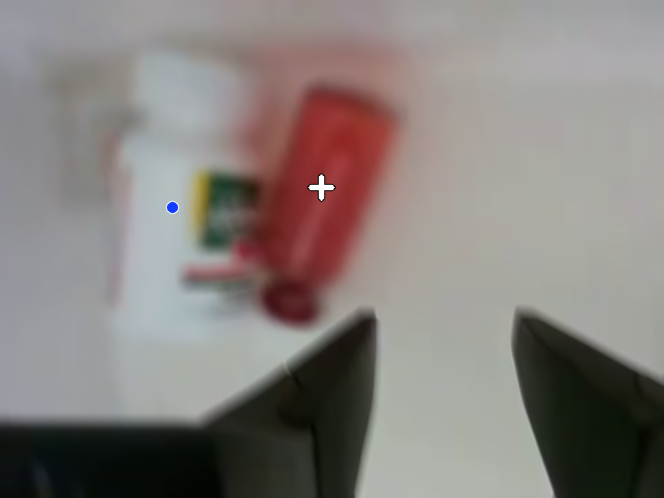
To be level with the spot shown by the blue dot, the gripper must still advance 7.0 centimetres.
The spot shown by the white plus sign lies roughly 9.0 centimetres from the fingertips.
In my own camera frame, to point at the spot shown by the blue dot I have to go up.
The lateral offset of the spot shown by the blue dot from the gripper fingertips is 9.5 centimetres to the left.
